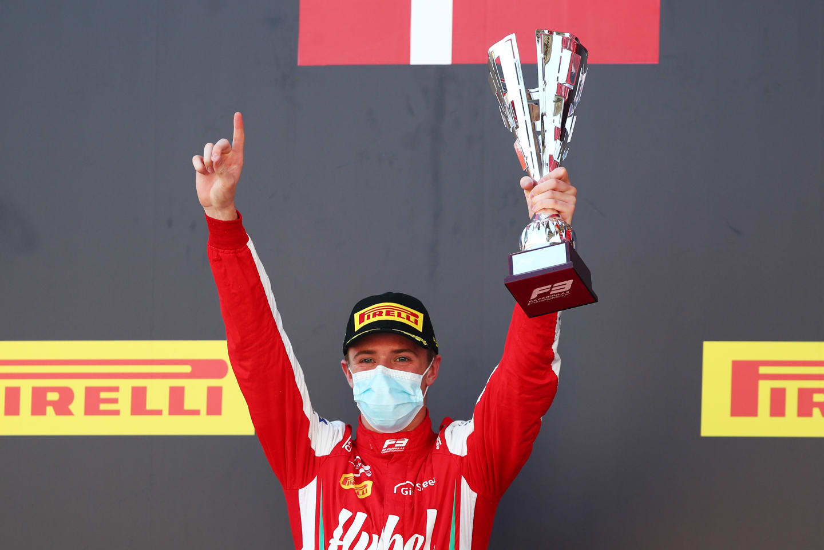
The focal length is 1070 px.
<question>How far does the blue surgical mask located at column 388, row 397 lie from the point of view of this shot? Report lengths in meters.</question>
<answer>That's 2.053 meters.</answer>
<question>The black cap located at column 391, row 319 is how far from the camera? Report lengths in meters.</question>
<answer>2.077 meters or so.</answer>
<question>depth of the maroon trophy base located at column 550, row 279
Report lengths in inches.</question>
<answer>The camera is 71.4 inches from the maroon trophy base located at column 550, row 279.</answer>
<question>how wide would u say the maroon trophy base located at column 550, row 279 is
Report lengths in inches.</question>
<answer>Around 4.6 inches, I'd say.</answer>
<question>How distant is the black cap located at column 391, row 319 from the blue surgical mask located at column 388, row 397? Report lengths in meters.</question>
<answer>Roughly 0.150 meters.</answer>
